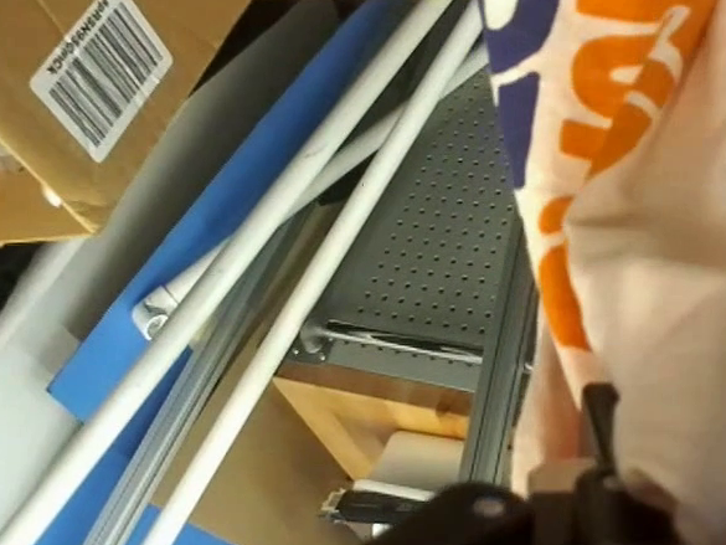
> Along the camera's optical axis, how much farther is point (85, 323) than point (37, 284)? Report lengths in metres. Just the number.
0.26
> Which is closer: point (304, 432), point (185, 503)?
point (185, 503)
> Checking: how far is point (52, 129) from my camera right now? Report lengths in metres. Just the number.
0.45
